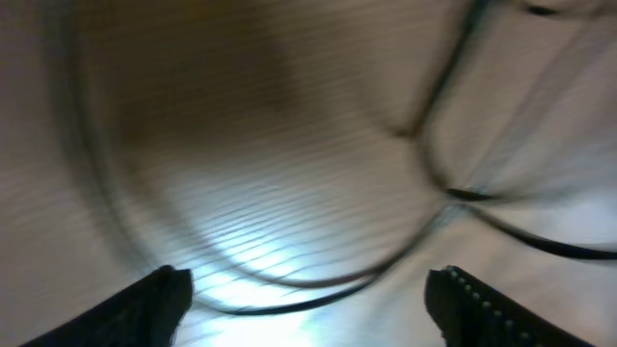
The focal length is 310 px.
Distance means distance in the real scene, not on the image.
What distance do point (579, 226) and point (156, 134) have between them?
314mm

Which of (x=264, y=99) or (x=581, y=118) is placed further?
(x=581, y=118)

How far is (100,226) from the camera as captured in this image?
14.5cm

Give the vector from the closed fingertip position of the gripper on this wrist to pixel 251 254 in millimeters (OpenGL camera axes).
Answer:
(-31, -10, -74)

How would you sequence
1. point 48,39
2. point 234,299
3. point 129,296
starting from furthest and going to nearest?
point 234,299 → point 48,39 → point 129,296

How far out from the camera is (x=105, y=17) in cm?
13.5

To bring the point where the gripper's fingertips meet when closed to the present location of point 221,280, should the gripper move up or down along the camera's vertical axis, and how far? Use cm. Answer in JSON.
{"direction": "down", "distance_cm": 2.3}

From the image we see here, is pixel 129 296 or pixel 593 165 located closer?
pixel 129 296

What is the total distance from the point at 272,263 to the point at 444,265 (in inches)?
4.70

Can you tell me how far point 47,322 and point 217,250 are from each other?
8.1 centimetres

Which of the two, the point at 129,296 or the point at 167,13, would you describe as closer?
the point at 129,296

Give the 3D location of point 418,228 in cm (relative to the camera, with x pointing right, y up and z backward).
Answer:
(6.9, -3.5, -20.1)

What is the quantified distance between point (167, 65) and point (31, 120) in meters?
0.060

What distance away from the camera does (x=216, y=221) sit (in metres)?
0.161

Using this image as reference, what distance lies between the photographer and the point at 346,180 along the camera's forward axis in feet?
0.594

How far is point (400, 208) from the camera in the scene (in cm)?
19.5

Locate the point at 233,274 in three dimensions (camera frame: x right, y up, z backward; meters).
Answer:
(-0.041, -0.054, -0.168)

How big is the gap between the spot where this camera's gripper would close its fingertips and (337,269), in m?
0.096

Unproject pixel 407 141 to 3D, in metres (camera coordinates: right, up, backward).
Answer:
(0.059, 0.020, -0.191)

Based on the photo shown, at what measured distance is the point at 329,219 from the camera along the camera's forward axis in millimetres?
181

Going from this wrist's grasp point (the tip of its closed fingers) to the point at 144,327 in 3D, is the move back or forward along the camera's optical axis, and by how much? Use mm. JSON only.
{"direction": "back", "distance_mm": 17}

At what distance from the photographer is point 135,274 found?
0.500 feet

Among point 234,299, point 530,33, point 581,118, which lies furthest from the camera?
point 581,118

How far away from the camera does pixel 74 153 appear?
0.454 feet

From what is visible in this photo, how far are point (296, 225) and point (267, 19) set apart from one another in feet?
0.356

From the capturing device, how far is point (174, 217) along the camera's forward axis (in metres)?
0.155

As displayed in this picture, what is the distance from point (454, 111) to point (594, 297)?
222 millimetres
